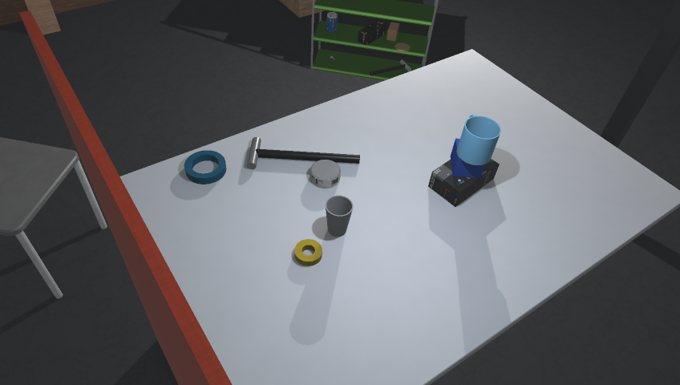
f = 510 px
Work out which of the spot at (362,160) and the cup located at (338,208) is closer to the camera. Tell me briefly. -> Should be the cup located at (338,208).
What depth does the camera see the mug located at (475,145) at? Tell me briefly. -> 1.29 meters.
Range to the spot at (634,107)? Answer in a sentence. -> Its depth is about 2.21 meters.
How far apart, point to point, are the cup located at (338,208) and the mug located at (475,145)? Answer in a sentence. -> I get 0.38 meters.
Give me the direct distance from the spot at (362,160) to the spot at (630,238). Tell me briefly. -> Estimated: 0.76 meters.
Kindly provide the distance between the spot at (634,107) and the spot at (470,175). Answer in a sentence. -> My estimate is 1.27 meters.
